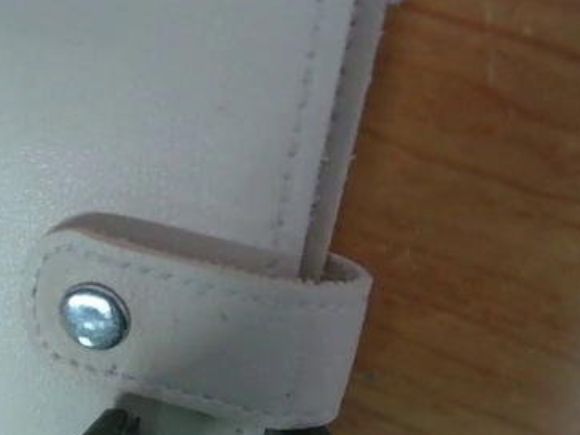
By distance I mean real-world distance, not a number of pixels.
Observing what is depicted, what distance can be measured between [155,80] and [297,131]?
1.8 cm

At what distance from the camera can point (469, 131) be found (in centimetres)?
8.4

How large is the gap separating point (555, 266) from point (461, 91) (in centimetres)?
2.6

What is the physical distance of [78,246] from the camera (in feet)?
0.254

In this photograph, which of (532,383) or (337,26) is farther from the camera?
(532,383)

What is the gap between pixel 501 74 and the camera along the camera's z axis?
8.1 centimetres

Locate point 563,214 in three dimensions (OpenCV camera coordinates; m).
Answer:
(0.035, 0.000, 0.085)

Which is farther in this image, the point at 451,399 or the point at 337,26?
the point at 451,399

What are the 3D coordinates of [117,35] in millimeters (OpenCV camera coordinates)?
(-21, -22, 73)

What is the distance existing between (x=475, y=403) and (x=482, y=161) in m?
0.036

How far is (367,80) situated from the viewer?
7.8cm

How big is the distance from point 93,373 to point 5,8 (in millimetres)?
49

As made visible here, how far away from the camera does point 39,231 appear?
81 mm

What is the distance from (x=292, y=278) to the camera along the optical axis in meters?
0.079

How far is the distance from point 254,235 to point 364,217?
0.019m

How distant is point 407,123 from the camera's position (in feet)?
0.279

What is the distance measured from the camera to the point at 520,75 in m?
0.081

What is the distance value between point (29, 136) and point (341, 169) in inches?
1.59

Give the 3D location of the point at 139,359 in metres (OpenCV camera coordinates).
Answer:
(-0.020, 0.019, 0.081)

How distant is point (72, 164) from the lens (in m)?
0.078
